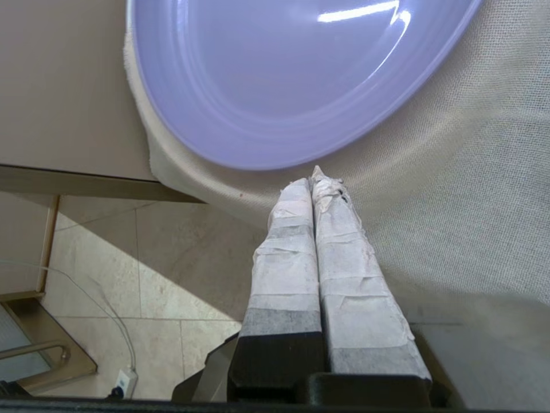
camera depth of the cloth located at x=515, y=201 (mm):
133
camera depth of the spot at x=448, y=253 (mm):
158
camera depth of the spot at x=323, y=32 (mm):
175
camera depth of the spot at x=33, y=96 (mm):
232
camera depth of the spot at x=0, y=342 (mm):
1191
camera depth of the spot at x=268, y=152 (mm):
182
